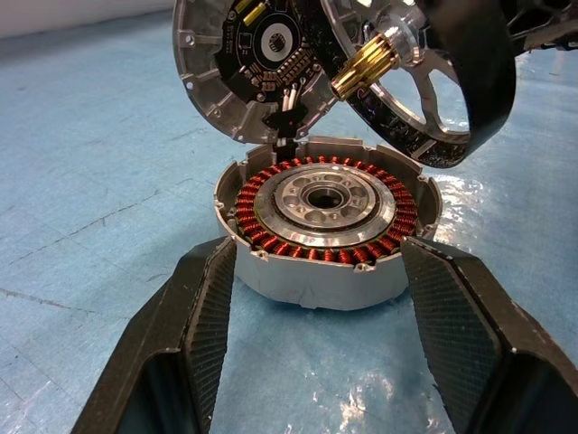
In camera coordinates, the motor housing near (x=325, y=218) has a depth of 0.14 m.
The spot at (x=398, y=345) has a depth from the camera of 0.13 m.
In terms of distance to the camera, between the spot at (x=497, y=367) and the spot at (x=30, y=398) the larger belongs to the spot at (x=30, y=398).
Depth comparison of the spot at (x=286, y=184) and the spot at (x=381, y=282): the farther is the spot at (x=286, y=184).
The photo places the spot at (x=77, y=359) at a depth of 0.13 m.
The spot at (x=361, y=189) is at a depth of 0.16 m.
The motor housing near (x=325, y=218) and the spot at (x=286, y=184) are 0.03 m apart.
